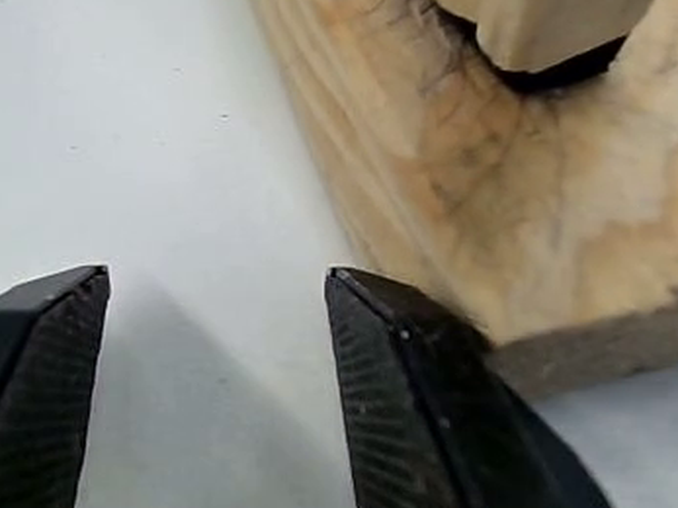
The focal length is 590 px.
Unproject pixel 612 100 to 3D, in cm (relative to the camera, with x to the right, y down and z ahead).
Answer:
(3.6, -2.1, 8.9)

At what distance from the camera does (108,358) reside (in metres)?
0.099

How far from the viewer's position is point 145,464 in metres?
0.091

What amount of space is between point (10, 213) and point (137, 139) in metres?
0.031

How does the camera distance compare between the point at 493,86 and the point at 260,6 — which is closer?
the point at 493,86

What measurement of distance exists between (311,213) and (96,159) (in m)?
0.049

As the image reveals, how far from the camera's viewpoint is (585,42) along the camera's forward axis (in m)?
0.081

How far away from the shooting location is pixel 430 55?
0.097 meters

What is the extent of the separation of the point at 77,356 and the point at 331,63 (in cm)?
6.3

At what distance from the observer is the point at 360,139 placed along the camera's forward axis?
9.6 centimetres

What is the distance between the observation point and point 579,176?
83 millimetres

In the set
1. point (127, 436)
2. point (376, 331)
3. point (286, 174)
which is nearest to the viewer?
point (376, 331)

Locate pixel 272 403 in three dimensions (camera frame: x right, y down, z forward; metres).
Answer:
(-0.011, 0.025, 0.099)

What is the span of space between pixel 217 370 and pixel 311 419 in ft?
0.059

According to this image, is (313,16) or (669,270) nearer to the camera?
(669,270)

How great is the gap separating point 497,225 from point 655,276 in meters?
0.018

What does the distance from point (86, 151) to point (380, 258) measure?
7.0cm

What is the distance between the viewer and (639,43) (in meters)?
0.092

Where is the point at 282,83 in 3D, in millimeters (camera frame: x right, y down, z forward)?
(-13, -39, 135)

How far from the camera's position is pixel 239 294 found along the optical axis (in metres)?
0.108

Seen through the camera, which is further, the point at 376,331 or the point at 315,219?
the point at 315,219

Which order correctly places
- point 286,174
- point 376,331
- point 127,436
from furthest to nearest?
point 286,174
point 127,436
point 376,331

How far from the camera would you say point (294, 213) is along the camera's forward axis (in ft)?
0.386
